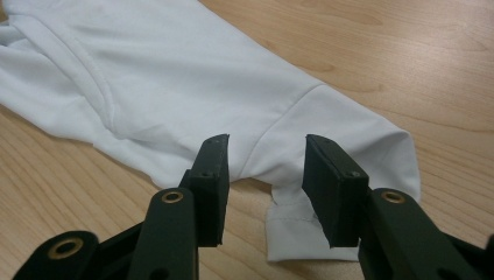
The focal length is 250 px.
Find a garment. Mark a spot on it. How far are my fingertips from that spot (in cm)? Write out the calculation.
Where the fingertips would meet: pixel (266, 154), depth: about 11.2 cm
Garment: pixel (138, 78), depth: about 13.5 cm
Forward = object depth - fingertip depth = 13.5 - 11.2 = 2.3 cm
Right of the fingertips: about -6.7 cm
Down from the fingertips: about -3.9 cm
Distance = sqrt(forward^2 + right^2 + down^2) = sqrt(2.3^2 + (-6.7)^2 + (-3.9)^2) = 8.1 cm
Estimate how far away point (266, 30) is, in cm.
19.6
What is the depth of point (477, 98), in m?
0.150
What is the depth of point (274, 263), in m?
0.120
